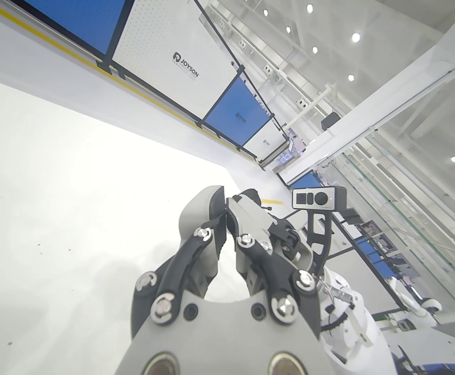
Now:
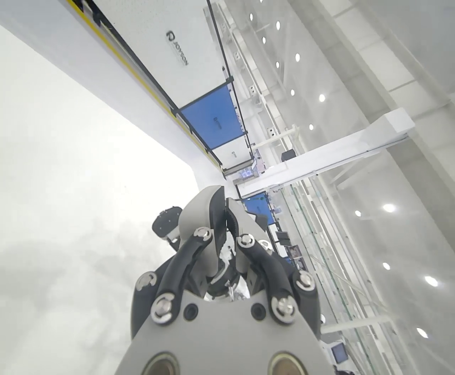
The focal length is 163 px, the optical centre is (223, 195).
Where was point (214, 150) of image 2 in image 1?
[245, 146]
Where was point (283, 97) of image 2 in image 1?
[305, 60]
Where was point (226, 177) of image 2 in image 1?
[264, 168]
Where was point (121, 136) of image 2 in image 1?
[155, 160]
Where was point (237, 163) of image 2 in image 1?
[272, 150]
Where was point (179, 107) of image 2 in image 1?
[202, 118]
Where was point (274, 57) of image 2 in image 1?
[282, 24]
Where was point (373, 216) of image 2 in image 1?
out of view
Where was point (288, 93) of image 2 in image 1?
[310, 54]
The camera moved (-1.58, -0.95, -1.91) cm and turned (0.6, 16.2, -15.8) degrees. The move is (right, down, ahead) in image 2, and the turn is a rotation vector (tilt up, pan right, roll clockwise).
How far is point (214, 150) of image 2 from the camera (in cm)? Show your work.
In image 1: (245, 146)
Lens distortion: small
Corrected for the turn = (245, 146) rotated by (-0.6, -16.2, 15.8) degrees = (211, 150)
Shift in x = 211 - 214 = -3 px, too small to triangulate
Depth: about 301.5 cm
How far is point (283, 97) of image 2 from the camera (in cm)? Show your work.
In image 1: (305, 60)
Lens distortion: too large to triangulate
Depth: about 462.2 cm
